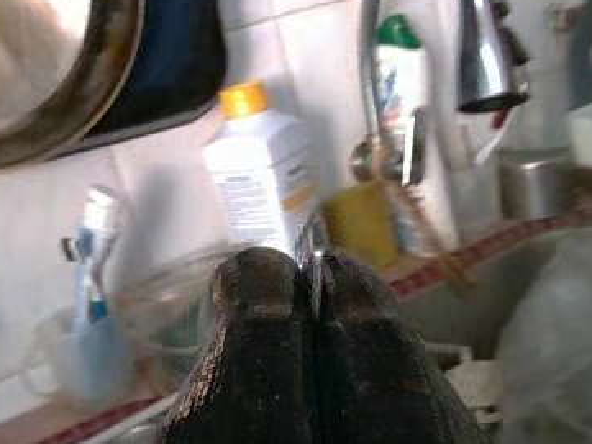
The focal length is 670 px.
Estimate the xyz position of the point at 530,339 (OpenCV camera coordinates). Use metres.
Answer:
(0.224, 0.114, 0.643)

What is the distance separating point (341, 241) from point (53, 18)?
0.352 meters

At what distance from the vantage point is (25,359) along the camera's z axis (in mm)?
575

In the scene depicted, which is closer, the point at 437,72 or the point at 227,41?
the point at 227,41

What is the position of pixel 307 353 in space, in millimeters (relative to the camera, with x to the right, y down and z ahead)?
(1, 15, 76)

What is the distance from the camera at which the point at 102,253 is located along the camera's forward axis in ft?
1.693

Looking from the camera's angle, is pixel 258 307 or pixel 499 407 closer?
pixel 258 307

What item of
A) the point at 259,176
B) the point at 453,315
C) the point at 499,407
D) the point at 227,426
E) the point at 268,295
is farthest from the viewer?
the point at 453,315

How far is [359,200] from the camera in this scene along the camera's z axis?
68.4 centimetres

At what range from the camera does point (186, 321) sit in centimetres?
52.2

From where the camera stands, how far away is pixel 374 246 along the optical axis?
0.697 m

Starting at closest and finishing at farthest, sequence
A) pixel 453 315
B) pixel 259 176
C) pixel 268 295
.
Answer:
pixel 268 295
pixel 259 176
pixel 453 315

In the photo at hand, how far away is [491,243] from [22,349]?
49.2 centimetres

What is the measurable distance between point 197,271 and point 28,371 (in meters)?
0.181

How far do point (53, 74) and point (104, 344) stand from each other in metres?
0.224

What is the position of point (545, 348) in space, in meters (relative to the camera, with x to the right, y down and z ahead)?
(0.232, 0.119, 0.627)

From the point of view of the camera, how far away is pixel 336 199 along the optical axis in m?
0.675

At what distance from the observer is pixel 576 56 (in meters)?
0.774

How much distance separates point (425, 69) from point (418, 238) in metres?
0.173

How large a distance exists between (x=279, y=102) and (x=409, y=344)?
60.5 cm

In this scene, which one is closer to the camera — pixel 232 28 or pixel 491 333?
pixel 232 28

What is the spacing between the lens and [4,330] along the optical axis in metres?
0.563

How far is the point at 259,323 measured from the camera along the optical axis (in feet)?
0.253
